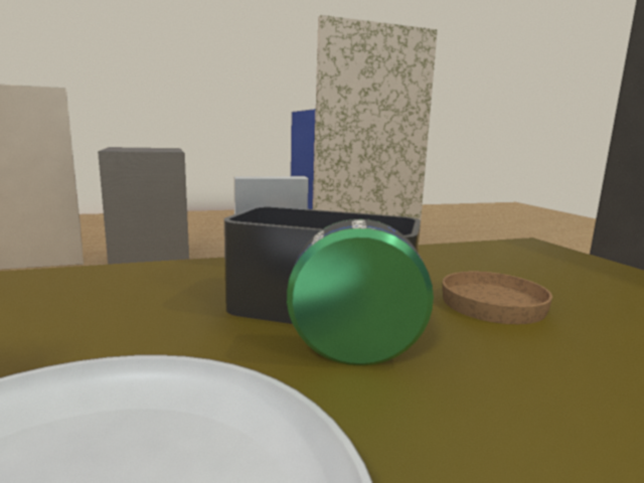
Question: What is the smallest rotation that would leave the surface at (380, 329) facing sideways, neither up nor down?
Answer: 0°

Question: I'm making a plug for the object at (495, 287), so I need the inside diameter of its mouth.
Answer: 0.082 meters

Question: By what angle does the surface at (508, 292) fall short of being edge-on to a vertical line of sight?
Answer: 88°

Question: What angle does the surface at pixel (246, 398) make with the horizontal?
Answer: 38°

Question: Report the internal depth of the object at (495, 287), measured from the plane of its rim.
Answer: 0.011 meters

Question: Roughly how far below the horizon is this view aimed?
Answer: 14°

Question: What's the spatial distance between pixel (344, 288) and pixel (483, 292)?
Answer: 0.190 meters

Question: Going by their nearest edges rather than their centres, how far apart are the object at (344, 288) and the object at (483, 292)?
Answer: 0.076 meters

